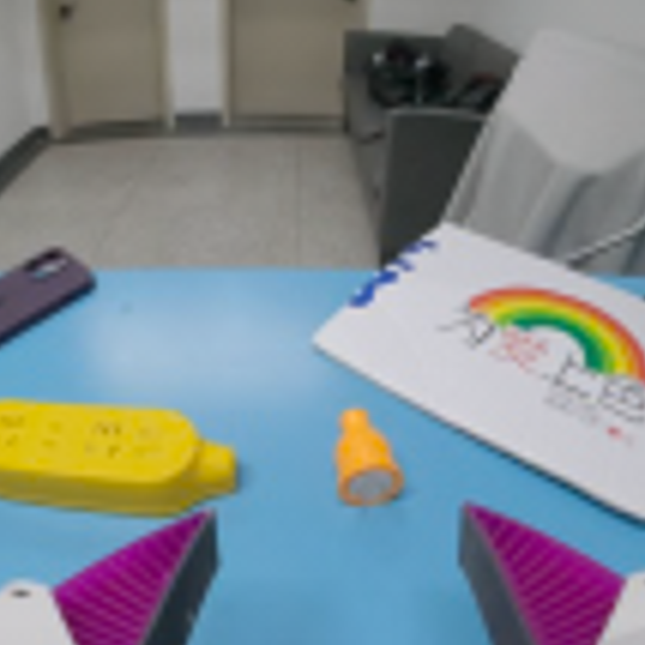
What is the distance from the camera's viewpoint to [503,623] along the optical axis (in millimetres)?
104

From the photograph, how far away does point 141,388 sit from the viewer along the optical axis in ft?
1.120

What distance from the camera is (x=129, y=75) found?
121.95 inches

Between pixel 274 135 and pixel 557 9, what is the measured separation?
6.309 feet

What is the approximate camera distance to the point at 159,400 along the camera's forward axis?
0.333 meters

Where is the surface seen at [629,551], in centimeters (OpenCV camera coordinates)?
(17.9, 13.5, 24.8)

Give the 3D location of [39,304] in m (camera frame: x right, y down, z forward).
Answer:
(-0.231, -0.014, 0.386)

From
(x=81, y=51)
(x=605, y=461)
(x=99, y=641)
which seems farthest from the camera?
(x=81, y=51)

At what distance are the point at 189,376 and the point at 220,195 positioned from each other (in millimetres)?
2277

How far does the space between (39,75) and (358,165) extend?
2270 millimetres

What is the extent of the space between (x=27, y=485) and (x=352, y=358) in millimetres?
228

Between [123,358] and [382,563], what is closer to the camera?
[382,563]

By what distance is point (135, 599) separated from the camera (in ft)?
0.342

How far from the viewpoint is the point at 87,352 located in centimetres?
36.5

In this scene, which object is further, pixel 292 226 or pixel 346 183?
pixel 346 183

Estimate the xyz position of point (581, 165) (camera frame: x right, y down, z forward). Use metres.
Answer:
(0.373, -0.224, 0.672)

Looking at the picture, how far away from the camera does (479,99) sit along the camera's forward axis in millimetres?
1867

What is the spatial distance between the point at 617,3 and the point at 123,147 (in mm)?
2824

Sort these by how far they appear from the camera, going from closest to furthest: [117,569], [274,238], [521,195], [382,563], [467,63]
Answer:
[117,569], [382,563], [521,195], [274,238], [467,63]

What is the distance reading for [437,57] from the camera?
9.398 ft

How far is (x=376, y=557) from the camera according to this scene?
0.255 meters

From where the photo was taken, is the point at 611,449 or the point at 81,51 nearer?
the point at 611,449

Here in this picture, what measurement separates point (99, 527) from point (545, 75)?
3.360 ft
